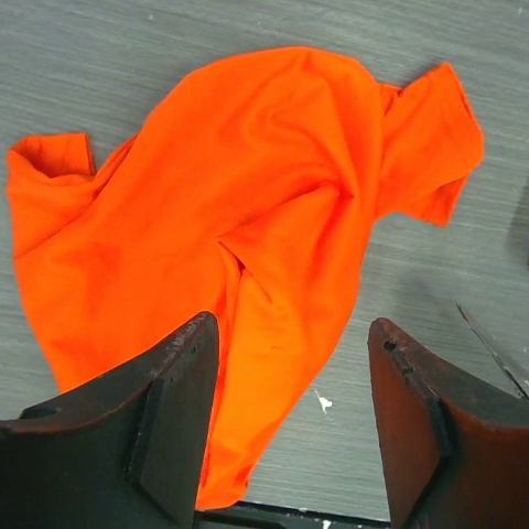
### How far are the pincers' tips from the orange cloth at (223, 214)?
The gap is 19 centimetres.

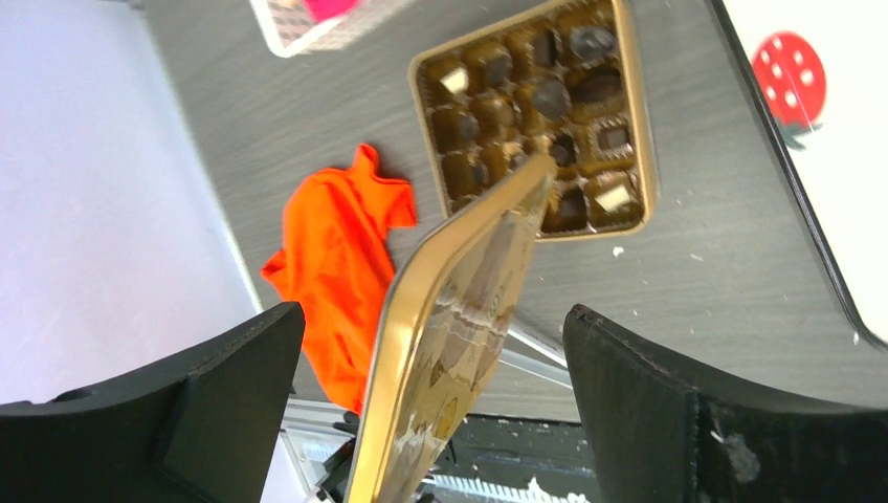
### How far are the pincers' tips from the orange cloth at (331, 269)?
The gap is 43 centimetres.

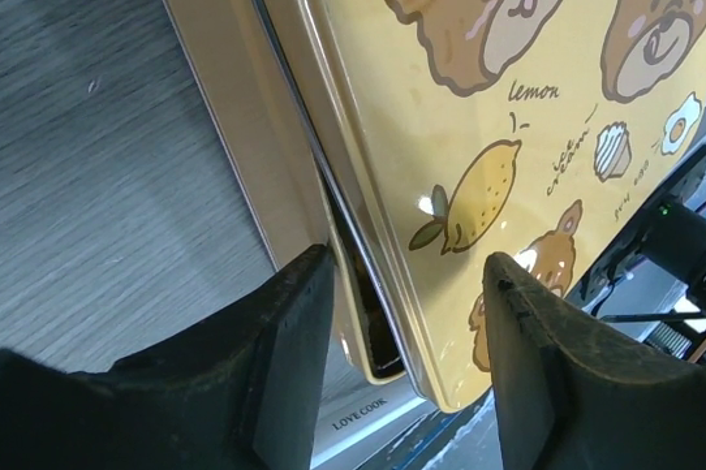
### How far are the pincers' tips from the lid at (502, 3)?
The gap is 7 centimetres.

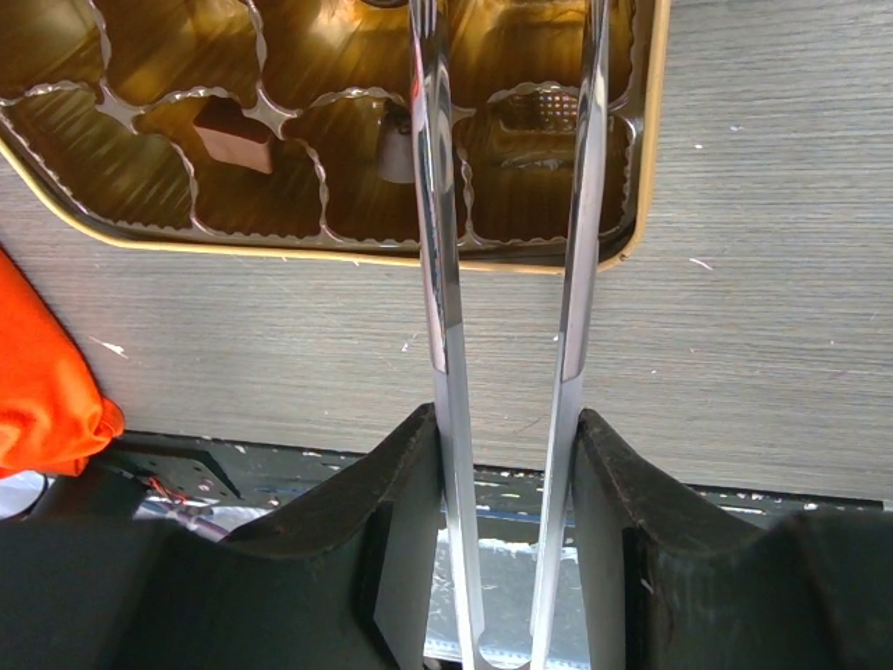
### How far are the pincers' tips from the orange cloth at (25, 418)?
The gap is 36 centimetres.

